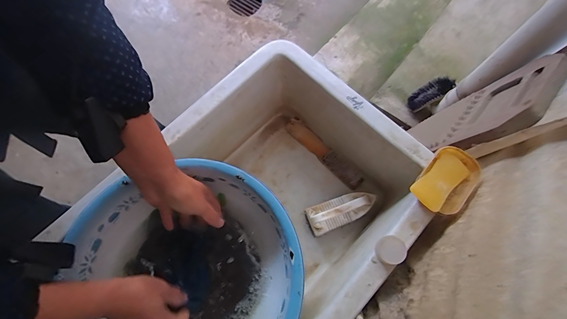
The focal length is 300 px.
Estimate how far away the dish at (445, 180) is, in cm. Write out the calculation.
Edges: (468, 153), (427, 208)
Real size parallel to the image plane ~ 10.2 cm
Size in pixels = sqrt((468 - 427)**2 + (208 - 153)**2) = 69 px
Distance from the camera = focal length * real size / size in pixels = 300 * 10.2 / 69 = 44.3 cm
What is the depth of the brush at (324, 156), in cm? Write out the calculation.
Edges: (289, 119), (360, 184)
Real size parallel to the image plane ~ 21.2 cm
Size in pixels = sqrt((360 - 289)**2 + (184 - 119)**2) = 96 px
Distance from the camera = focal length * real size / size in pixels = 300 * 21.2 / 96 = 66.2 cm
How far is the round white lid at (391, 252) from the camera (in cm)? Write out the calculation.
Edges: (374, 249), (408, 249)
Real size parallel to the image plane ~ 4.7 cm
Size in pixels = 408 - 374 = 34 px
Distance from the camera = focal length * real size / size in pixels = 300 * 4.7 / 34 = 41.5 cm
